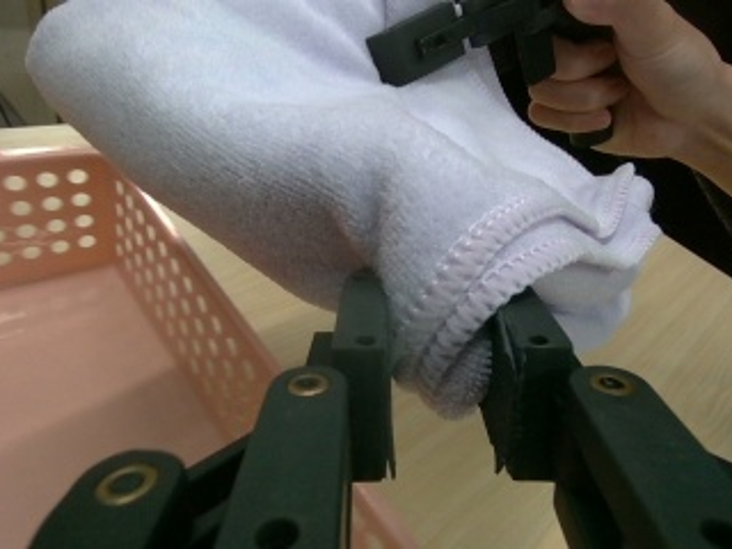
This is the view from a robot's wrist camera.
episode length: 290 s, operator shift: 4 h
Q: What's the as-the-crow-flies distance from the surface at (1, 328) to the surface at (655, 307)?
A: 21.1 inches
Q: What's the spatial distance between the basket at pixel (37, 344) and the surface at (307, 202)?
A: 9.9 inches
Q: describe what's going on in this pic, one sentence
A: A black gripper holds the edge of a pale lavender-white cloth over a light wood-look surface next to a pink basket, while a hand at the upper right holds another black tool against the cloth.
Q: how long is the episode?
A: 290 s
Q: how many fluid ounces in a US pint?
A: There are 16 US fluid ounces in a US pint.
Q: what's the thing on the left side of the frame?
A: It's a pink plastic basket with round holes in its sides.
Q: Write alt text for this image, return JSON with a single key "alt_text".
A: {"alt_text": "Black gripper jaws pinching the stitched edge of a pale cloth beside a pink plastic basket"}
